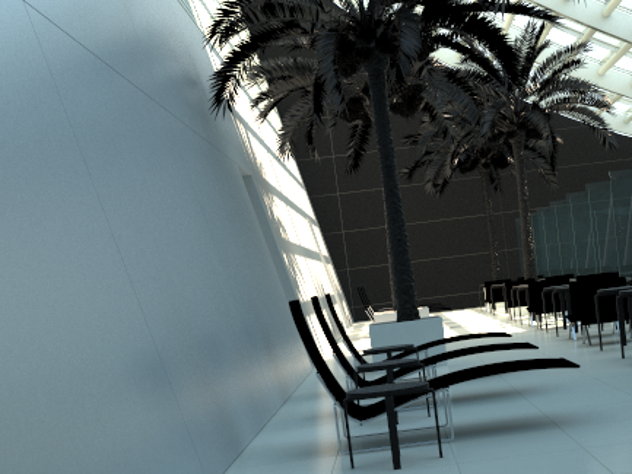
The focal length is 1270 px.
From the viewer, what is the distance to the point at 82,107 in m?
9.07

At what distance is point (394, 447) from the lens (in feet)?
26.6

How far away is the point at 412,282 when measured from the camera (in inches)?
695

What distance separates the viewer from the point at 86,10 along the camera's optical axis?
1088 centimetres

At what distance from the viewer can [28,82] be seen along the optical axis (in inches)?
304

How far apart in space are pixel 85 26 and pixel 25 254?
4648 mm

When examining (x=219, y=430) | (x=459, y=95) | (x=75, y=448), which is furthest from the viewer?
(x=459, y=95)

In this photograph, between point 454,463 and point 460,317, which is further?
point 460,317

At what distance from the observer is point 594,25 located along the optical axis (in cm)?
2952

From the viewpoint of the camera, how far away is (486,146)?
128 ft

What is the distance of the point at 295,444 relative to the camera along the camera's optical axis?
10222 mm

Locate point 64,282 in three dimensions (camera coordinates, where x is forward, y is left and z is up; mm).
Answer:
(6711, 1278, -246)

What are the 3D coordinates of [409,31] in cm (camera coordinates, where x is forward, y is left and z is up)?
(1622, -117, 248)

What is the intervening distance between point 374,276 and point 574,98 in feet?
45.6

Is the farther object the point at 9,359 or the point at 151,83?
the point at 151,83

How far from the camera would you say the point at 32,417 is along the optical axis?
209 inches

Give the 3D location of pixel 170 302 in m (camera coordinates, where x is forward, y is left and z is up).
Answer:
(9.51, 1.06, -0.49)

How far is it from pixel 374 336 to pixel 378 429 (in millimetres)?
6590

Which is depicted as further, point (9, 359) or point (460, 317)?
point (460, 317)

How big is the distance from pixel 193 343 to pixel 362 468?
2.06m

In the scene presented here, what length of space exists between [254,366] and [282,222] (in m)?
12.3

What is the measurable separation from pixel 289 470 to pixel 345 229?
33744 mm

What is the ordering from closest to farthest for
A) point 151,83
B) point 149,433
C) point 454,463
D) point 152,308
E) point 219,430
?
point 149,433, point 454,463, point 152,308, point 219,430, point 151,83
